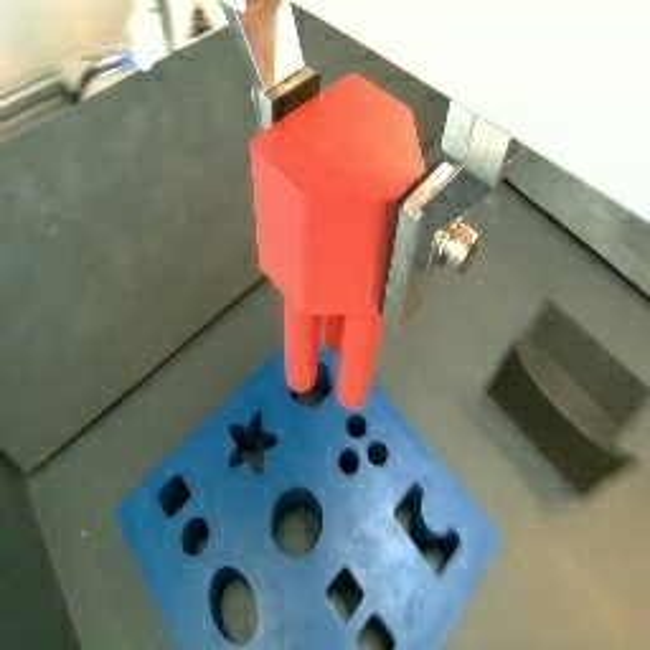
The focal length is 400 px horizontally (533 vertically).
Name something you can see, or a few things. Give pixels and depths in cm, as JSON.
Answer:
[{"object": "blue board", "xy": [318, 521], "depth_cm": 35.9}]

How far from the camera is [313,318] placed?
166 millimetres

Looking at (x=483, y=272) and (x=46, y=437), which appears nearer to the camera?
(x=46, y=437)

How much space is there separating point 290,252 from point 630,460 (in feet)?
1.15

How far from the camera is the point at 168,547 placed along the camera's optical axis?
318 millimetres

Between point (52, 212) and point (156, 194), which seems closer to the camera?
point (52, 212)

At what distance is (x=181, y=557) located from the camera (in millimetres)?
314

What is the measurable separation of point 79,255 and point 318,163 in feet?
1.15

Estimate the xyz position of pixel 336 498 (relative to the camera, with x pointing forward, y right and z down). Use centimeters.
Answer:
(33.6, 1.6, 10.9)

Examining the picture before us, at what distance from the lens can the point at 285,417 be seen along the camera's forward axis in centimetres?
36.6

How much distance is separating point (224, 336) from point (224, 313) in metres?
0.02

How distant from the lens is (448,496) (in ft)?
1.11

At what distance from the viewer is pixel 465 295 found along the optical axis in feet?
1.61

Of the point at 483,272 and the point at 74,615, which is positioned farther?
the point at 483,272

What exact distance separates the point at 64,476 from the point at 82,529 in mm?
48

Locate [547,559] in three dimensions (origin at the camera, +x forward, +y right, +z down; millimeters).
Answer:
(362, 212, 160)

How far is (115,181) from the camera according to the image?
395 millimetres

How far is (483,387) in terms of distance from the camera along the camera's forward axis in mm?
438
